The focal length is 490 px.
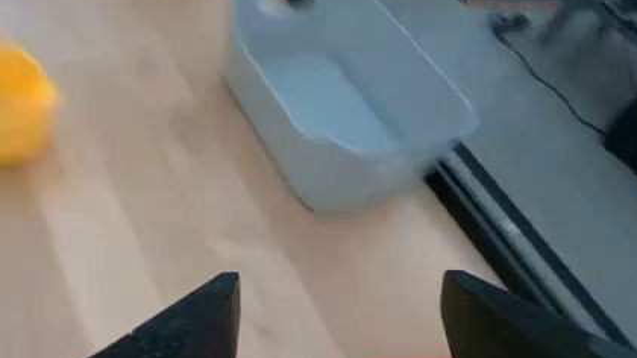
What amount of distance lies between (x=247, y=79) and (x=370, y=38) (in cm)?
13.2

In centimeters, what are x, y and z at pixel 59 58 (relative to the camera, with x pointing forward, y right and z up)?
(39.8, -21.3, 9.9)

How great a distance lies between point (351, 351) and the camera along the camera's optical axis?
0.32 meters

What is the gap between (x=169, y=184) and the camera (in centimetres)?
35.6

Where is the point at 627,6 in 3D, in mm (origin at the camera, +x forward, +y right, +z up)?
(2517, 1499, 835)

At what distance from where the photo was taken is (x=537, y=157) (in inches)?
84.51

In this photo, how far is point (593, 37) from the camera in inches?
108.50

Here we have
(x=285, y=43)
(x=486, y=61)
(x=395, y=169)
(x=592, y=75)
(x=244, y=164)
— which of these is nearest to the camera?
(x=395, y=169)

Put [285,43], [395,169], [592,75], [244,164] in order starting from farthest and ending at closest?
[592,75] > [285,43] > [244,164] > [395,169]

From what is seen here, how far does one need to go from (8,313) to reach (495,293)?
0.28m

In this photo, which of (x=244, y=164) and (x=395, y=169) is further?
(x=244, y=164)

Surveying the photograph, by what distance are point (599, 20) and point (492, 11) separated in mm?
538

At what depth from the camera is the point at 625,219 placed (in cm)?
207.4

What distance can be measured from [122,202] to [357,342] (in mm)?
187

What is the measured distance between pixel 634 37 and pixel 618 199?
0.92 metres

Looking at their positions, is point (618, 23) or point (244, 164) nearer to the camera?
point (244, 164)

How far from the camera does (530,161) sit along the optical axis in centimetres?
211.3

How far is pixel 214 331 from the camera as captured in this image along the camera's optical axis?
81 millimetres

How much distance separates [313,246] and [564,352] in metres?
0.30

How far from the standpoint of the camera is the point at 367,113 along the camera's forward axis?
476mm

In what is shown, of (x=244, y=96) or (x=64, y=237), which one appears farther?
(x=244, y=96)

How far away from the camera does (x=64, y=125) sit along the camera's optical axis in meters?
0.36

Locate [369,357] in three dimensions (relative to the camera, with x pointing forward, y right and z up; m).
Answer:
(0.323, 0.033, -0.119)
